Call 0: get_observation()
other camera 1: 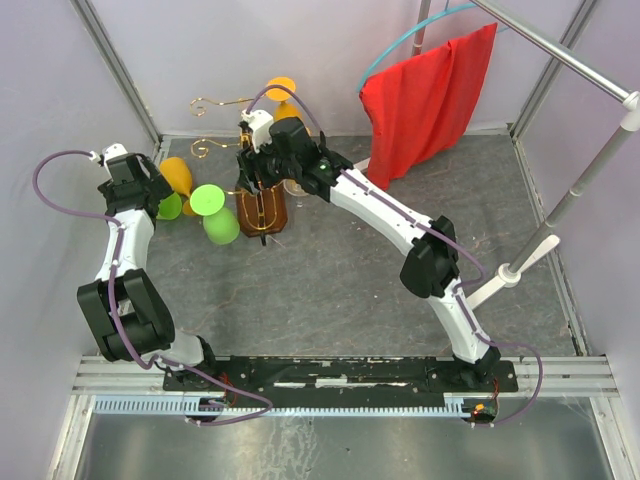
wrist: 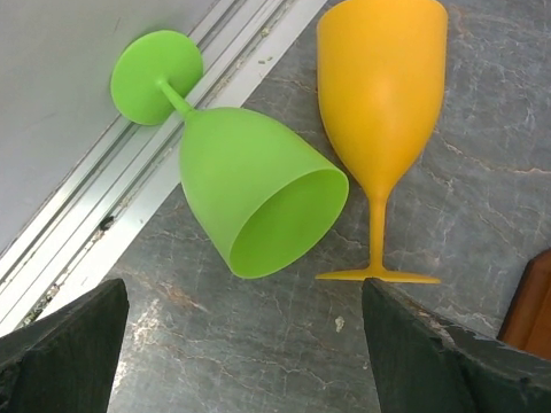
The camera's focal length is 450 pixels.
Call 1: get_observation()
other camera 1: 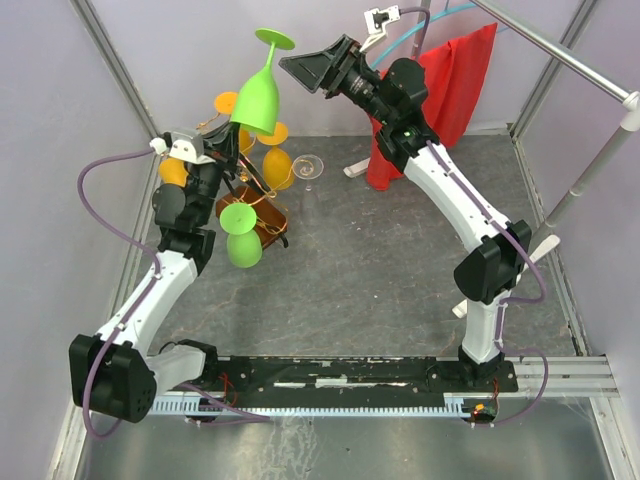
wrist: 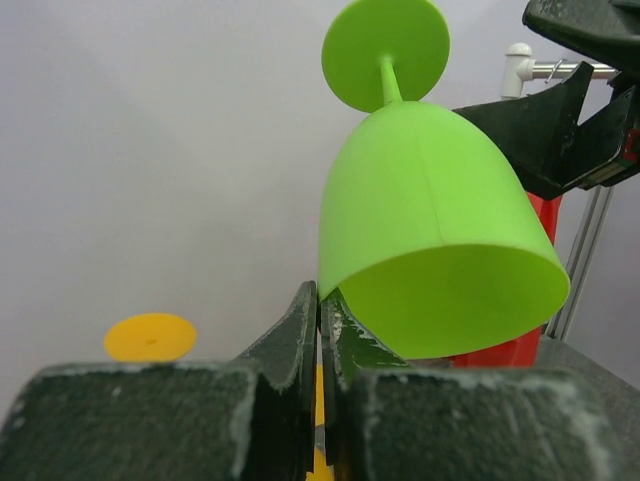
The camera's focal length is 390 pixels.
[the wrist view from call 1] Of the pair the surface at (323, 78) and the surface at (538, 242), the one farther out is the surface at (323, 78).
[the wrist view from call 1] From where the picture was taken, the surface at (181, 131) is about 456 millimeters away.
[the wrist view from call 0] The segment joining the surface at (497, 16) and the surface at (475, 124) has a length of 92 millimeters.
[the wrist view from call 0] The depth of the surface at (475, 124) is 351 millimeters.
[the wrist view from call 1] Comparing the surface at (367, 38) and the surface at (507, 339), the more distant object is the surface at (367, 38).
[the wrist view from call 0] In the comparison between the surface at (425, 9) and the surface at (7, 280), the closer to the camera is the surface at (425, 9).
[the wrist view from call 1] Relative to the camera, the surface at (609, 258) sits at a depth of 808 millimeters.
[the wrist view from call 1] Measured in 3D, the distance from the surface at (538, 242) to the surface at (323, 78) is 427 millimeters.
